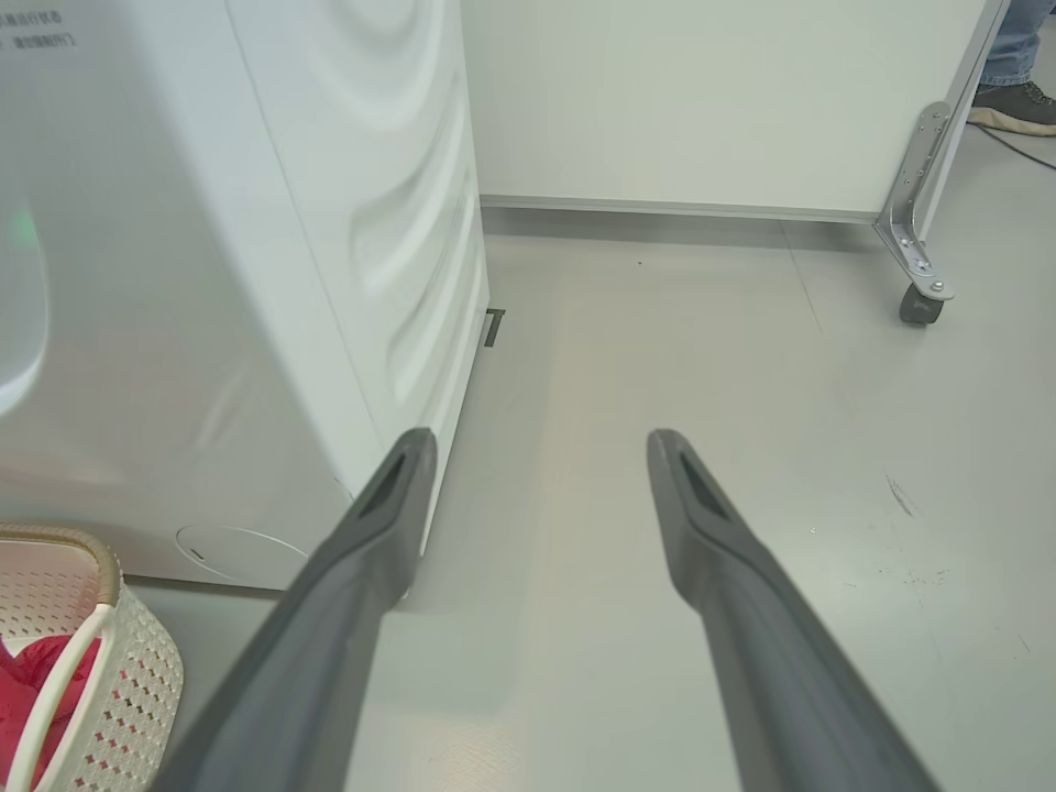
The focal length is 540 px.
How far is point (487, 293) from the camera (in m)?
0.76
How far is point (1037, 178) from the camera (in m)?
1.01
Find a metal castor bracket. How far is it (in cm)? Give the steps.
Pixel: (927, 295)
Edges: (913, 132), (914, 324)
Span in the image = √((914 - 913)² + (324 - 132)²) = 192 px
Actual span ≈ 25.3 cm
Distance = focal length · actual span / span in the image = 540 · 25.3 / 192 = 71.2 cm
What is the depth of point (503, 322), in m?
0.75
